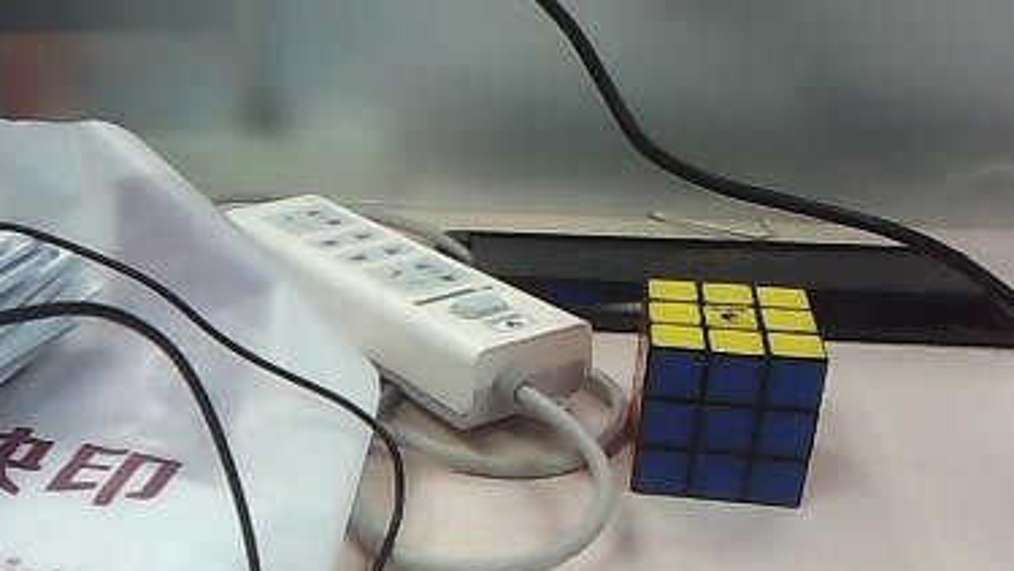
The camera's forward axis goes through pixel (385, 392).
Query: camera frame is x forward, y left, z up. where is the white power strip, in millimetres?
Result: (468, -12, 35)
